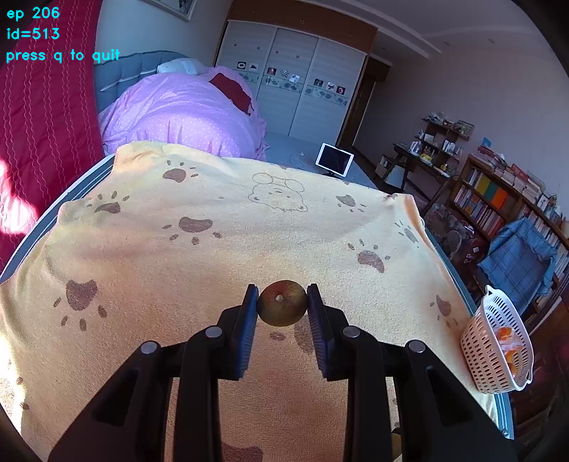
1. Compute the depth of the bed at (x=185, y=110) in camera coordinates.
0.795 metres
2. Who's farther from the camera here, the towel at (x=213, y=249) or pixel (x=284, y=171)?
pixel (x=284, y=171)
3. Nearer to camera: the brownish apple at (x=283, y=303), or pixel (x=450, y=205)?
the brownish apple at (x=283, y=303)
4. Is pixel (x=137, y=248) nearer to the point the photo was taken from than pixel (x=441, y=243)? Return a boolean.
true
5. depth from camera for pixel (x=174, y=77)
0.949 metres
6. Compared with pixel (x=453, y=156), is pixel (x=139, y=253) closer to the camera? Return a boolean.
true
